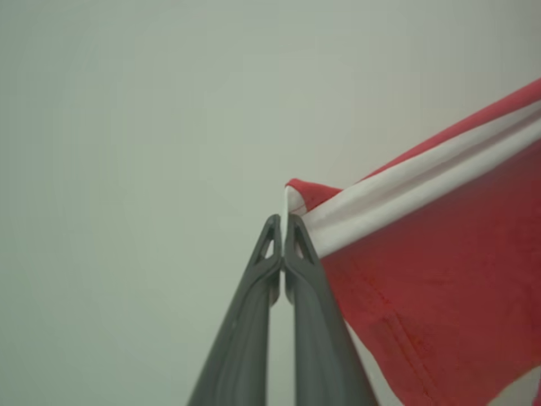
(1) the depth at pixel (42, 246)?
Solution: Its depth is about 37.2 cm.
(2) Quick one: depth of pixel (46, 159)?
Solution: Around 37.6 cm.
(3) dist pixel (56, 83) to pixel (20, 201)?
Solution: Looks like 17.0 cm.
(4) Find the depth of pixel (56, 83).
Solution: Approximately 38.3 cm.
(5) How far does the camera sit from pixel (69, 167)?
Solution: Maybe 37.8 cm.
